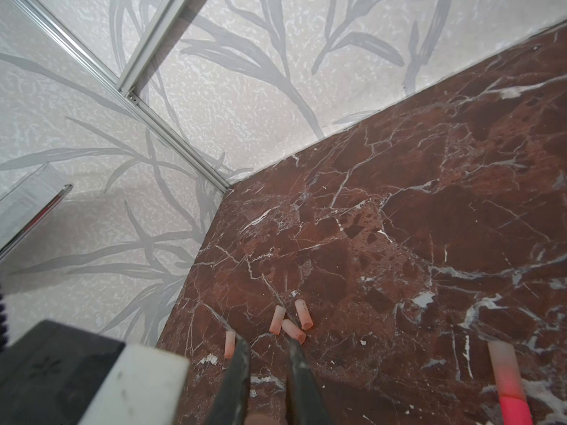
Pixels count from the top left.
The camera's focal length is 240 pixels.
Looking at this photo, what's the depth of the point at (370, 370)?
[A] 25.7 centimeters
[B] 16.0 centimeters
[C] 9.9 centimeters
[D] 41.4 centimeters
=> [A] 25.7 centimeters
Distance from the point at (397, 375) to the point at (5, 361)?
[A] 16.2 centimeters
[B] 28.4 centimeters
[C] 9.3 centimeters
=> [B] 28.4 centimeters
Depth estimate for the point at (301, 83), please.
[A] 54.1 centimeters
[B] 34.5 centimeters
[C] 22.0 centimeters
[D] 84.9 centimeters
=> [A] 54.1 centimeters
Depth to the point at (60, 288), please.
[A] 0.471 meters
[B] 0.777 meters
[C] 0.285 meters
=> [A] 0.471 meters
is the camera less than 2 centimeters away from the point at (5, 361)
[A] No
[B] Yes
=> [A] No
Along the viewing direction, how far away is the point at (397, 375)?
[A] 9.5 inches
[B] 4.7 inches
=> [A] 9.5 inches
